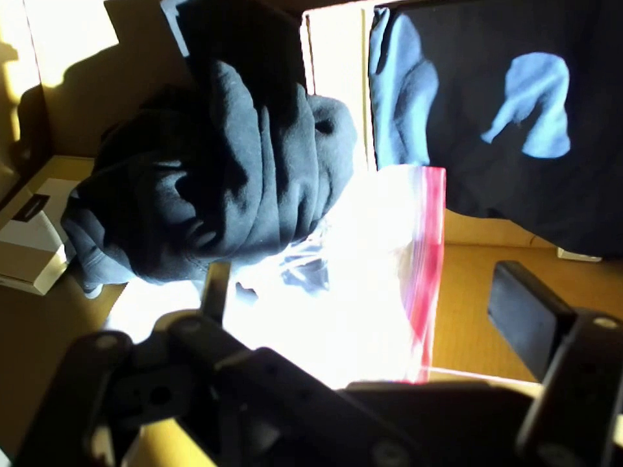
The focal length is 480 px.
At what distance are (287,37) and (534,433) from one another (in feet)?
1.33

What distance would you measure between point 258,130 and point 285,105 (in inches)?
1.14

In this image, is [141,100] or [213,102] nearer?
[213,102]

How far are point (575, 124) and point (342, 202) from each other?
274 millimetres

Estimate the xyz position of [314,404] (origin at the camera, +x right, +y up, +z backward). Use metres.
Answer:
(0.000, -0.030, -0.084)

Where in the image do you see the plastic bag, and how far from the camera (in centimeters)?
(365, 279), 41.4 centimeters

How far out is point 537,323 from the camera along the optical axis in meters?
0.14

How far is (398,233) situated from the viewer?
1.276 feet

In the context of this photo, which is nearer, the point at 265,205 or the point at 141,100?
the point at 265,205

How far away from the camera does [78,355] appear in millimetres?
101

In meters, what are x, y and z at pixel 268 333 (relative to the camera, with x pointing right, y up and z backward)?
(-0.046, -0.104, -0.496)

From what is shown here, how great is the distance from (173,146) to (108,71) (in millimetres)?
331

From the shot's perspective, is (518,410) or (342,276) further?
(342,276)

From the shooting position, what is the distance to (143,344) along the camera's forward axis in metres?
0.12

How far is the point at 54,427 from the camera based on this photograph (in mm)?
81

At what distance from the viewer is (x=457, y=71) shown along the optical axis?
50.9 centimetres

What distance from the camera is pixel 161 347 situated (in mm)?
111

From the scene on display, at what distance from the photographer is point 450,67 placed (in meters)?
0.51
